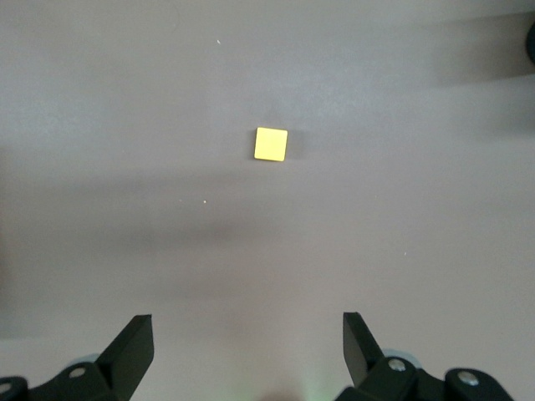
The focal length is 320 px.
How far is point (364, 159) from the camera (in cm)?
57.5
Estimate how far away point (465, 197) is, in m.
0.589
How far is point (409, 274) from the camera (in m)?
0.624
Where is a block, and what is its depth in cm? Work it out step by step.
Location: (271, 144)
Edges: (254, 142), (286, 146)
Size in pixels = sqrt((286 - 254)**2 + (146 - 142)**2) = 32 px
Physical size ~ 5.4 cm
Distance = focal length * physical size / size in pixels = 320 * 5.4 / 32 = 54.0 cm
